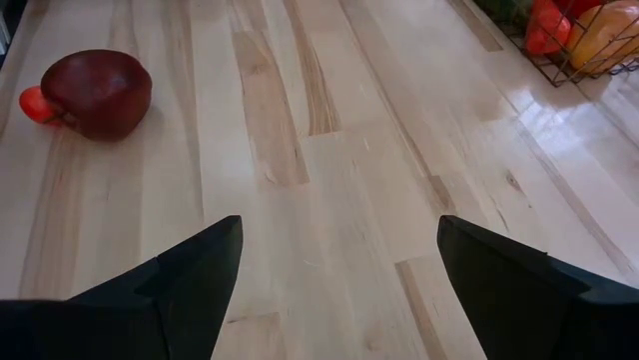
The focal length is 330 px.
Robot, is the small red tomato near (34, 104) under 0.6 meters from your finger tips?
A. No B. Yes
B
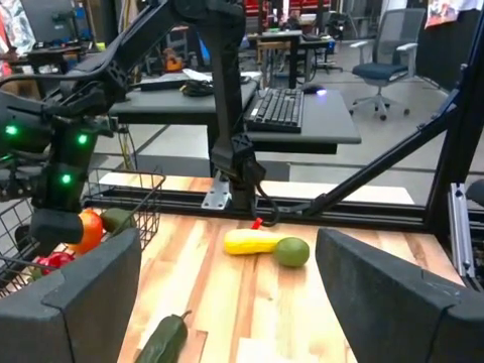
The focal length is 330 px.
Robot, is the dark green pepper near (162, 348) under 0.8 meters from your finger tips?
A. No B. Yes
B
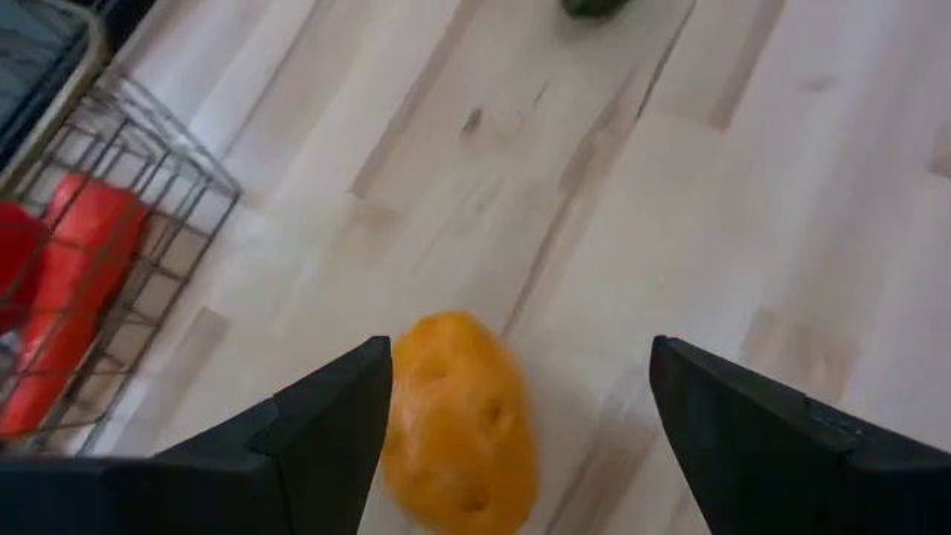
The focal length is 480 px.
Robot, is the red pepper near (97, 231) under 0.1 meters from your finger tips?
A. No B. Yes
A
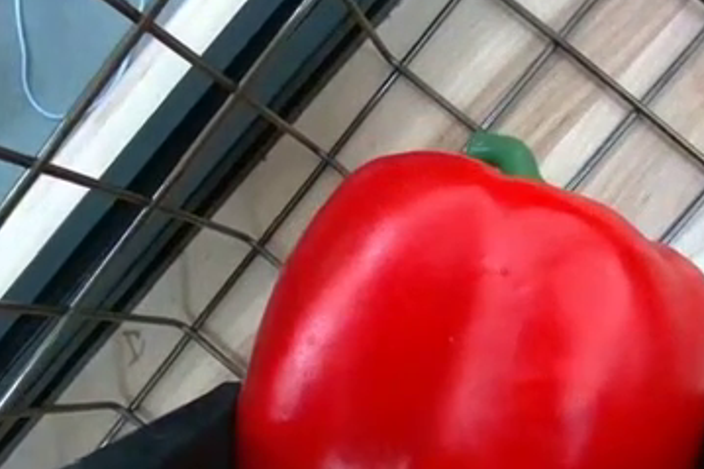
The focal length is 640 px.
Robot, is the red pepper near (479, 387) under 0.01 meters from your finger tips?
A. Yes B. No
B
